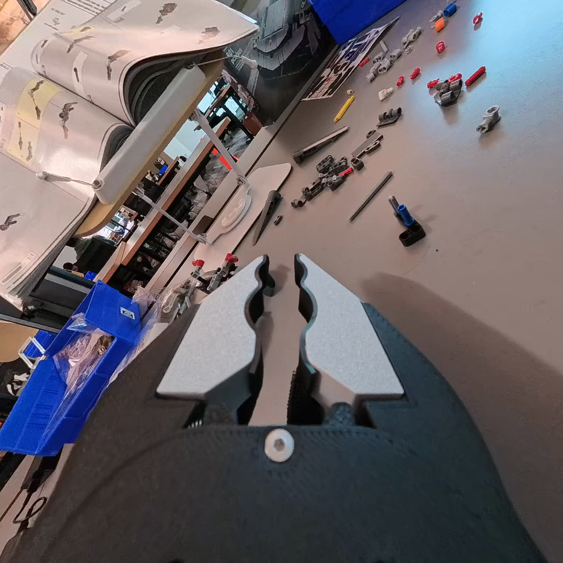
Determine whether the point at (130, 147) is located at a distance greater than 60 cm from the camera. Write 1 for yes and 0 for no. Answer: 0
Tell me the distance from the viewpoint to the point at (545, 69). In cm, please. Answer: Around 16 cm.
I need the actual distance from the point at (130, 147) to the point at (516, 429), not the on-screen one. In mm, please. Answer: Roughly 399 mm.
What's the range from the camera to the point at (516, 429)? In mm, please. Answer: I'd estimate 93 mm.
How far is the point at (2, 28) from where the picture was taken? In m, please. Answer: About 3.46 m.
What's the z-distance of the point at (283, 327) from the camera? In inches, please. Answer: Maybe 8 in.
